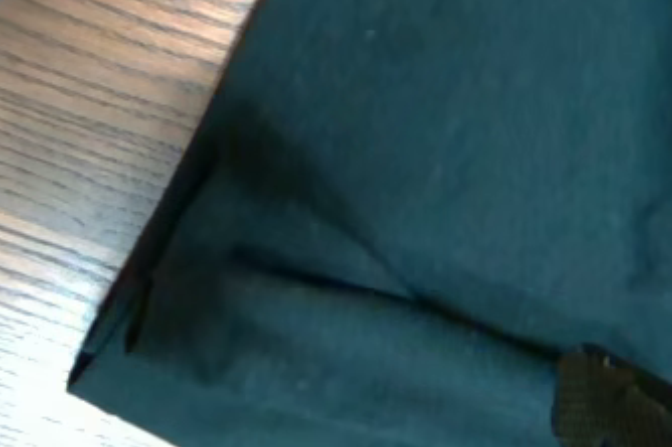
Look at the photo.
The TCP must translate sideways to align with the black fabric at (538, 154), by 3.6 inches to the right.
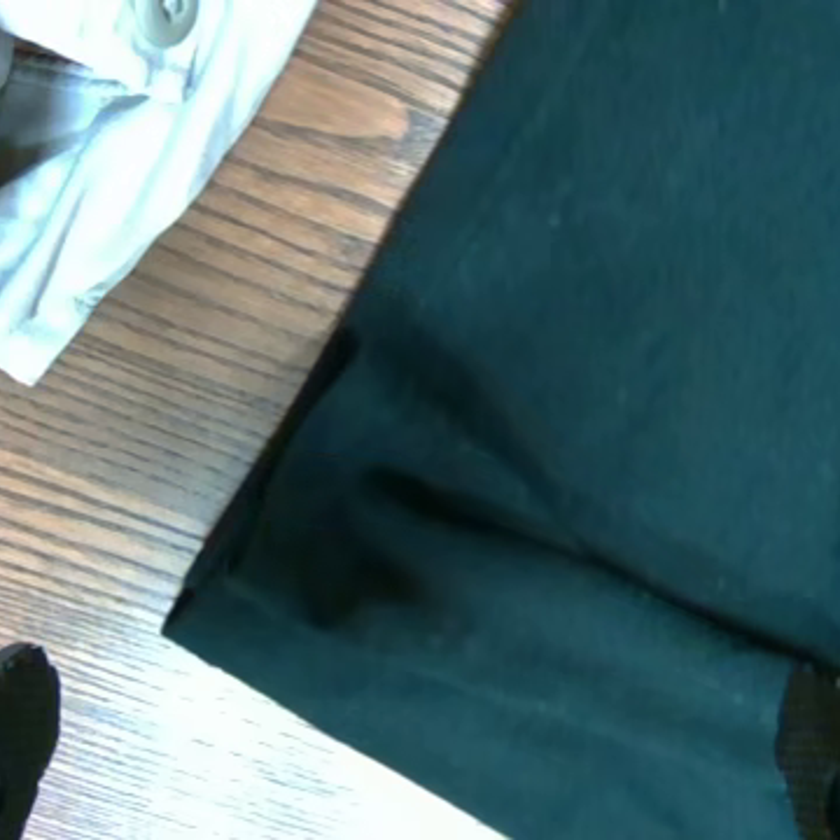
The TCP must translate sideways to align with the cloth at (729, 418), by 3.3 inches to the right.
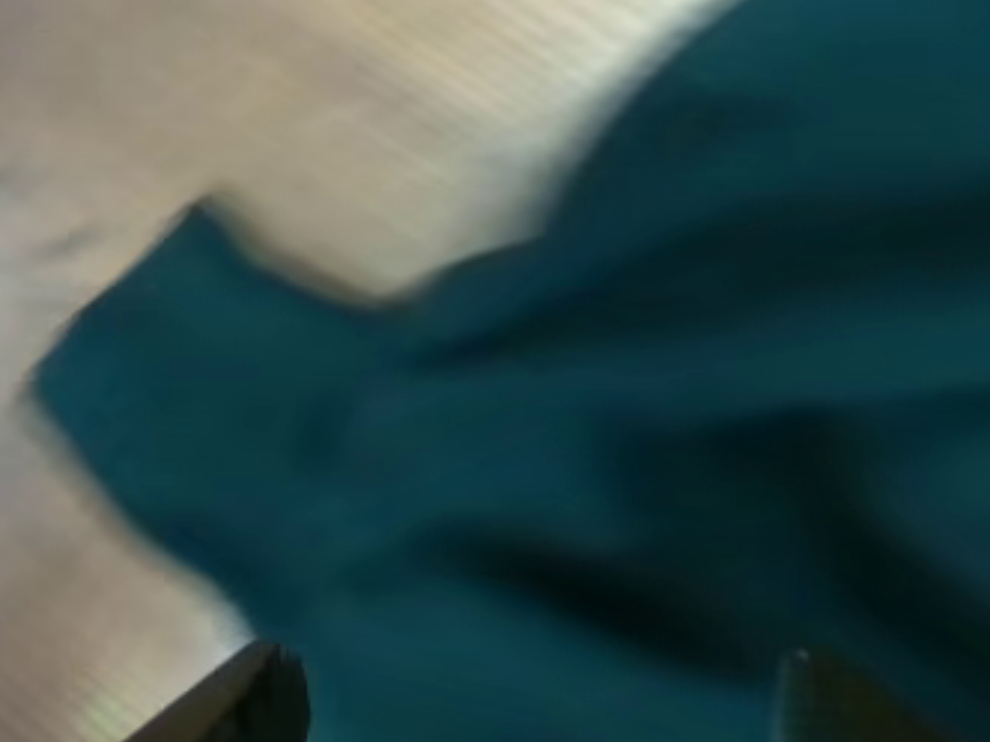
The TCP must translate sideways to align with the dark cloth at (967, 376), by 4.3 inches to the right.
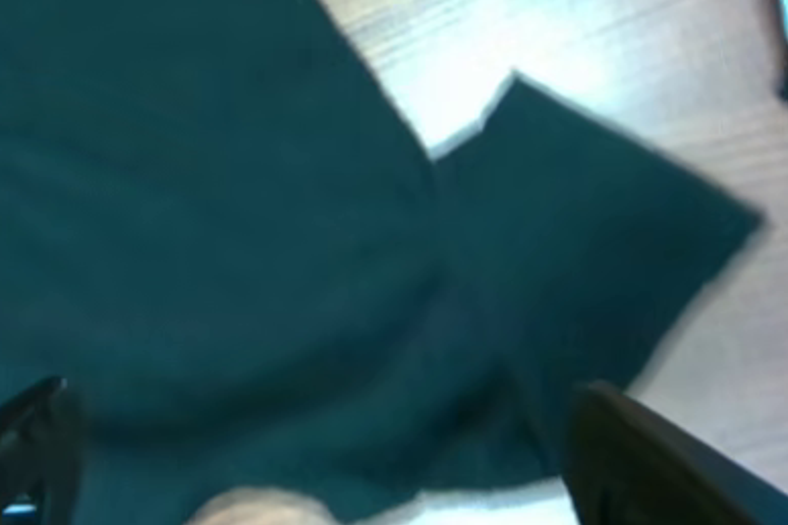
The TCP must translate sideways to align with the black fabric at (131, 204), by 5.4 inches to the left.
